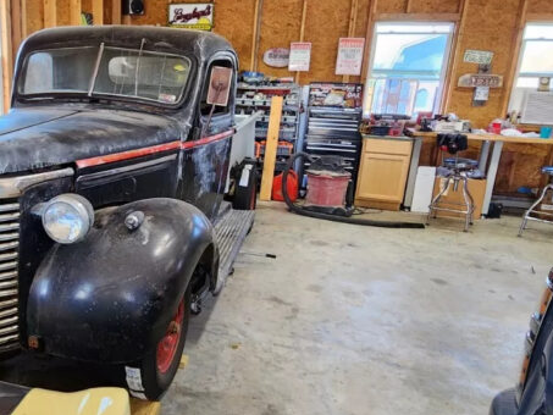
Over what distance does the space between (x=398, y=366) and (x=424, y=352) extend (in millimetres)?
275

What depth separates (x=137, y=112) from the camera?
258cm

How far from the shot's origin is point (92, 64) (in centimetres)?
263

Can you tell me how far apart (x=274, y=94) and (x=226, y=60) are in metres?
3.76

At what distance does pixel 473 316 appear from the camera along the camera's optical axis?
144 inches

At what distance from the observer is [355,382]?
2617 mm

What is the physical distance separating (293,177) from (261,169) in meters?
0.44

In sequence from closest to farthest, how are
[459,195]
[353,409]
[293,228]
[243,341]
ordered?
[353,409], [243,341], [293,228], [459,195]

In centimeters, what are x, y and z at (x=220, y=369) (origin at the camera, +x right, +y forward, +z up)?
(-31, 251, -85)

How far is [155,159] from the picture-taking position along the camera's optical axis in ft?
7.81

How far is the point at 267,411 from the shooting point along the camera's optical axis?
7.37 ft

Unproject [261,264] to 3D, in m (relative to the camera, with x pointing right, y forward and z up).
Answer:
(-0.17, 4.15, -0.48)

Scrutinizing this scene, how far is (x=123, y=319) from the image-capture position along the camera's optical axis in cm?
150

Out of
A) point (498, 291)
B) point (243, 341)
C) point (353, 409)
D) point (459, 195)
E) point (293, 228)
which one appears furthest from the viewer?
point (459, 195)

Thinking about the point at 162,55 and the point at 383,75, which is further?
the point at 383,75

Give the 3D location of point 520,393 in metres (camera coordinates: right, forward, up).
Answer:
(0.55, 1.34, -0.44)

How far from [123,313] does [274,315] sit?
71.3 inches

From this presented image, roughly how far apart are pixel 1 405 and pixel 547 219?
7.15m

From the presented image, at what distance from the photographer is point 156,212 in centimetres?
179

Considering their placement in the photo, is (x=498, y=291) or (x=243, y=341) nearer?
(x=243, y=341)

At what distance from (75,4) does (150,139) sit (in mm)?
4364

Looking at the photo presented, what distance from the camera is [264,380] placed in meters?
2.49

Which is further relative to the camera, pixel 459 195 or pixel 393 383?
pixel 459 195
